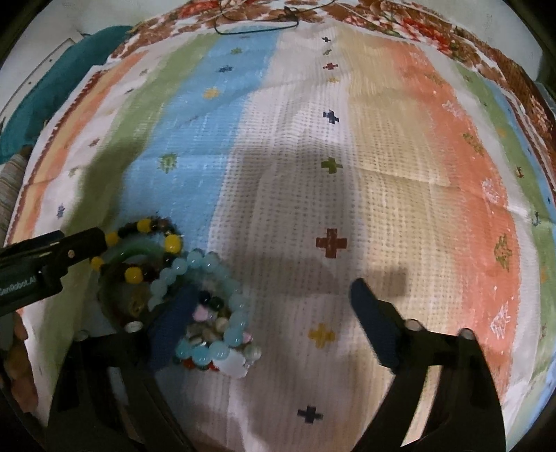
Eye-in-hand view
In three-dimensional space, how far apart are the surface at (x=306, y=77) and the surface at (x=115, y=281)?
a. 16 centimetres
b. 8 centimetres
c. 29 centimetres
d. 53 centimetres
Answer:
c
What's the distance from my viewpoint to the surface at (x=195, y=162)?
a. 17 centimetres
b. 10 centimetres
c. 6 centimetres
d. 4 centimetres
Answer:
a
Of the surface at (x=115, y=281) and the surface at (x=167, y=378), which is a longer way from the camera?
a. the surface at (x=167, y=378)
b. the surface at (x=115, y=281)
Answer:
b
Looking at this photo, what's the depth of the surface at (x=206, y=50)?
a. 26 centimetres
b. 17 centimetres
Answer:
a
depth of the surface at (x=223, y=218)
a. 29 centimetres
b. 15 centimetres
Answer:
b
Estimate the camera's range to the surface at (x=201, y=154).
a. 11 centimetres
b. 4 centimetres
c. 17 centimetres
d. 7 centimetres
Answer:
c
